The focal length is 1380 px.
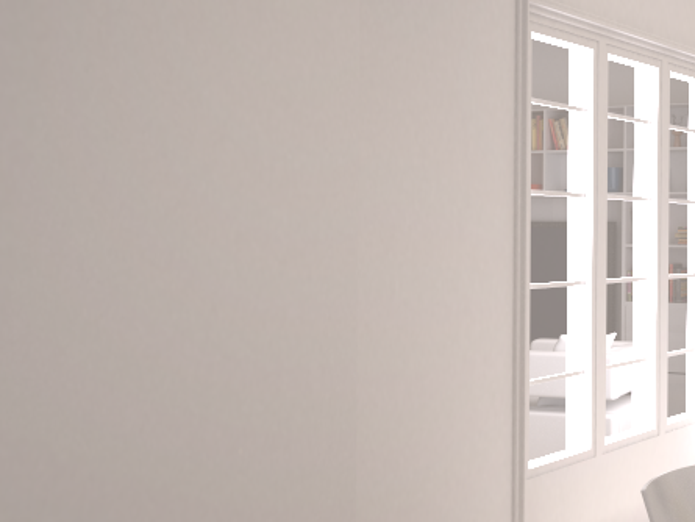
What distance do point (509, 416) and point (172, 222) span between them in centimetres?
240

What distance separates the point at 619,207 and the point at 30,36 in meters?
4.00

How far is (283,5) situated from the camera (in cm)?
404

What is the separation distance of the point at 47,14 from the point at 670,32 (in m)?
4.51

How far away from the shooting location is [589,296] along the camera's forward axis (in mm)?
6326

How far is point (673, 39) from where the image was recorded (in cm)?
712

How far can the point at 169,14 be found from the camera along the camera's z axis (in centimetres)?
364

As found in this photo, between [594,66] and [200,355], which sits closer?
[200,355]

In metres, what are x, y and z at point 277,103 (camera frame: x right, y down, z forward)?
(-0.20, -0.45, 4.02)

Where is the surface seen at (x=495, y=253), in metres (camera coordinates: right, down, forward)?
(0.60, -0.03, 5.53)

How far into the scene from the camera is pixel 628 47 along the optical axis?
261 inches

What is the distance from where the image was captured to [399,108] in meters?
4.91

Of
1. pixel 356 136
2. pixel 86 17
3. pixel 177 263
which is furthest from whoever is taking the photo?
pixel 356 136

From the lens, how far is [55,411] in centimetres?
334

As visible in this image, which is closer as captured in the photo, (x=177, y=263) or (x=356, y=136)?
(x=177, y=263)

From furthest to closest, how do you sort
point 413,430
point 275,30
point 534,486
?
point 534,486, point 413,430, point 275,30

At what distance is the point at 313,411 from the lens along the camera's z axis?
165 inches

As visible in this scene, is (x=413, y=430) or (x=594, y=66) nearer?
(x=413, y=430)

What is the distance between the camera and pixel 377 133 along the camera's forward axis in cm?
479

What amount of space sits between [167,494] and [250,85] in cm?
115

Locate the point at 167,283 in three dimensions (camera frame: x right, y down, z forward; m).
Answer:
(-0.46, 0.06, 3.65)

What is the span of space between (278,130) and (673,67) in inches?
146

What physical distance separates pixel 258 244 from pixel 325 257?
332mm
